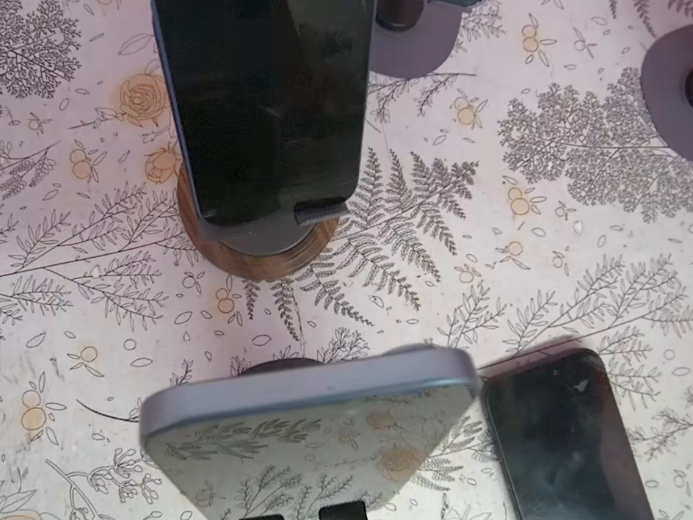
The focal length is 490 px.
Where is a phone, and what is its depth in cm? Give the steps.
Pixel: (549, 405)
Edges: (520, 517), (639, 478)
Apparent size = sqrt((639 - 520)**2 + (517 - 478)**2) = 125 px
True size ~ 7.1 cm
Distance = focal length * true size / apparent size = 490 * 7.1 / 125 = 27.8 cm
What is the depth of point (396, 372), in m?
0.097
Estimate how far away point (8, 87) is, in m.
0.284
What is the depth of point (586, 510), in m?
0.271
